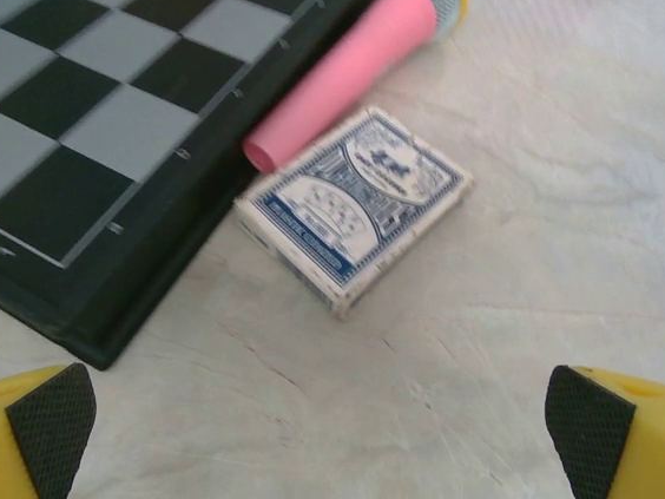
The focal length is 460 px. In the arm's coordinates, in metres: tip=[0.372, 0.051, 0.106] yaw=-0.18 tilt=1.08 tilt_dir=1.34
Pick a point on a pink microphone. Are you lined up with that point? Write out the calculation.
Pink microphone: at (419, 6)
Where the gripper would land if lowered vertically: (299, 459)
Offset right in the picture ≈ 0.059 m
Offset up in the picture ≈ 0.211 m
Picture right, in the arm's axes = (cos(yaw), sin(yaw)) = (cos(-0.18), sin(-0.18)) = (0.984, -0.179)
Picture up, in the arm's axes = (-sin(yaw), cos(yaw)) = (0.179, 0.984)
Move = offset right * picture right + offset up * picture up = 0.059 * (0.984, -0.179) + 0.211 * (0.179, 0.984) = (0.096, 0.197) m
Goal = tip + move = (0.372, 0.051) + (0.096, 0.197) = (0.468, 0.248) m
Distance to move = sqrt(0.096^2 + 0.197^2) = 0.219 m
Lined up (within 0.02 m)? 0.219 >= 0.02, so no
